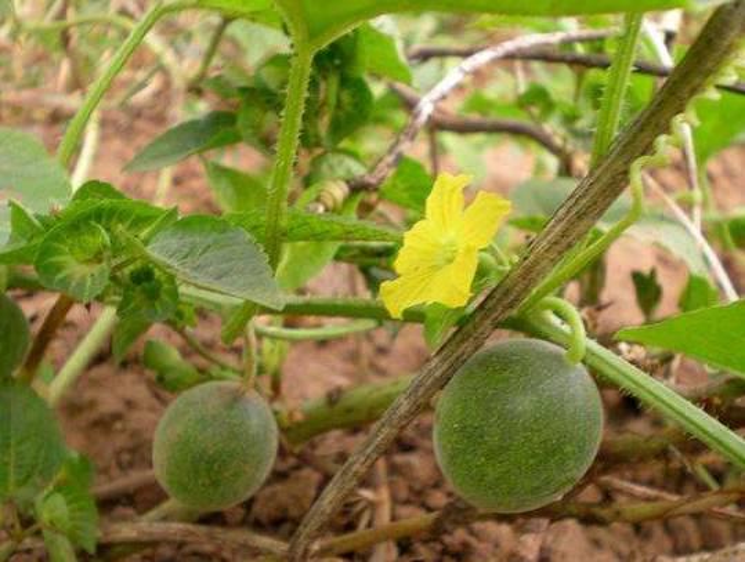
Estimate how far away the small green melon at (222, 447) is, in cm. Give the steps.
Endpoints: (214, 380), (214, 511)
Actual size ≈ 2.7 cm
Size in the image = 511 - 380 = 131 px
Focal length ≈ 1740 px
Depth = focal length * actual size / size in the image = 1740 * 2.7 / 131 = 35.9 cm
